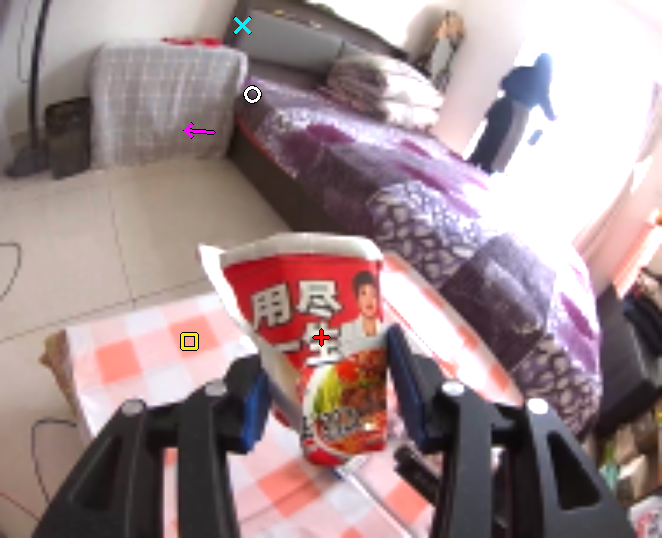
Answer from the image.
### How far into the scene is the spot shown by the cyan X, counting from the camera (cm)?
About 104.8 cm from the camera.

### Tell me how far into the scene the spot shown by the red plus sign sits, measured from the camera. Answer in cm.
About 9.6 cm from the camera.

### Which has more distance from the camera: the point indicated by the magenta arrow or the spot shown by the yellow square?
The point indicated by the magenta arrow.

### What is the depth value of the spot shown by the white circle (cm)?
About 104.3 cm from the camera.

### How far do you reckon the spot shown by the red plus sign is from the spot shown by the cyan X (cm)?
164.5 cm or so.

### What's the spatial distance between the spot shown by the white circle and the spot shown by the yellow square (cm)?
About 110.2 cm apart.

